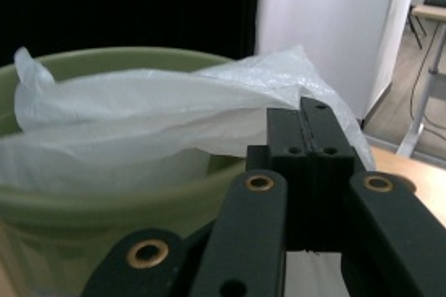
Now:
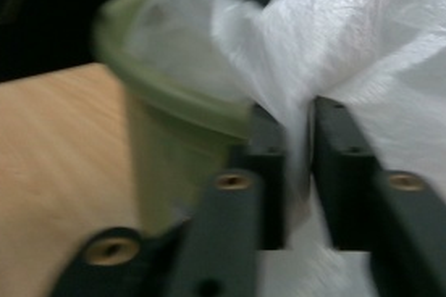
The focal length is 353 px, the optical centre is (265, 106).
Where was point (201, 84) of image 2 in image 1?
[17, 175]
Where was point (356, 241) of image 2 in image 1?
on the gripper
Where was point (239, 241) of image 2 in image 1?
on the gripper
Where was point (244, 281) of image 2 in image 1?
on the gripper
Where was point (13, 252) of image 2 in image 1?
out of view
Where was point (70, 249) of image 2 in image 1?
out of view
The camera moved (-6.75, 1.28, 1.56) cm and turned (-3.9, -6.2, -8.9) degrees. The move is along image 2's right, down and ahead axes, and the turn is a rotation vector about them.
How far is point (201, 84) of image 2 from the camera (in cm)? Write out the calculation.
Match in image 1: (17, 175)
Lens distortion: small
Without the rotation = (17, 175) rotated by (3.9, 6.2, 8.9) degrees = (66, 113)
Parallax in x = 66 − 201 = -135 px
Pixels from centre = 66 − 265 = -199 px
Depth = (focal length × move right − pixels from centre × move ahead) ÷ parallax = (353 × (-6.75) − (-199) × 1.56) ÷ (-135) = (-2382.75 − (-310.44)) ÷ (-135) = -2072.31 ÷ (-135) = 15.4 cm
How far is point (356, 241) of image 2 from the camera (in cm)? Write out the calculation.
Match in image 1: it moves with the camera, so can't triangulate
Depth by eye ≈ 7.7 cm
